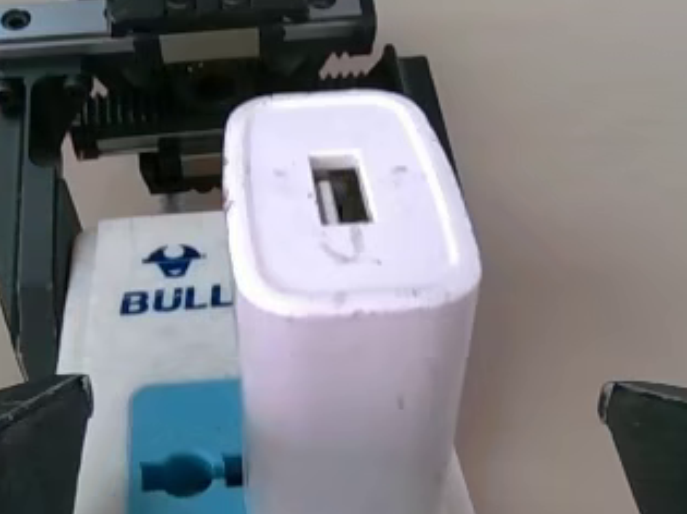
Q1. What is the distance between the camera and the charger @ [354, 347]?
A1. I'd estimate 3.4 in.

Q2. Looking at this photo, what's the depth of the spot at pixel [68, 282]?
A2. Close to 6.0 in.

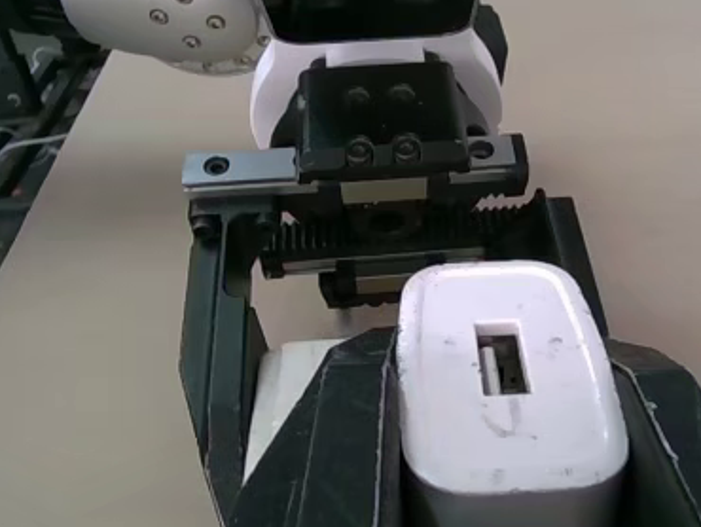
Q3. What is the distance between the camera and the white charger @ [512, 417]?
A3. I'd estimate 2.8 in.

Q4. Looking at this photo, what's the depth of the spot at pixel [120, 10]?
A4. Close to 9.2 in.

